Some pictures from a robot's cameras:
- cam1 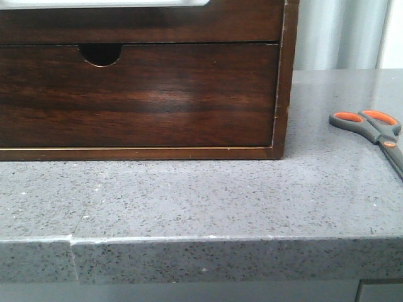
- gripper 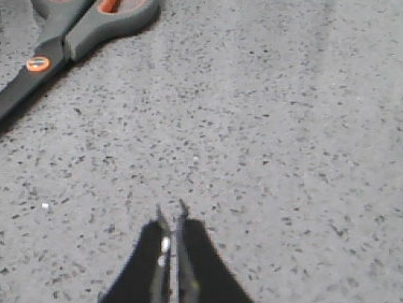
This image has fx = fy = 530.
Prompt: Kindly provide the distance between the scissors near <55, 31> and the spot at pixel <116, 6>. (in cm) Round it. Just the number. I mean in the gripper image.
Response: 6

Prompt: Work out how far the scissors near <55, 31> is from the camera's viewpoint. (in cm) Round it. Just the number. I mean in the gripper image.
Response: 27

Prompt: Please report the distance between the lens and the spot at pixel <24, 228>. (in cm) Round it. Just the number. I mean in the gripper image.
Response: 19

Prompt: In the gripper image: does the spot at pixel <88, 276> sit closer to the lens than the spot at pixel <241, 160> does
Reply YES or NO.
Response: YES.

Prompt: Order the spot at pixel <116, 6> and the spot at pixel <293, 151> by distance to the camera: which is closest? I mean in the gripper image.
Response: spot at pixel <293, 151>

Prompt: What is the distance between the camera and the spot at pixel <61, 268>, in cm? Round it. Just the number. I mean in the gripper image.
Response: 18

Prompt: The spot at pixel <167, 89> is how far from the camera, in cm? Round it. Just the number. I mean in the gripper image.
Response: 25

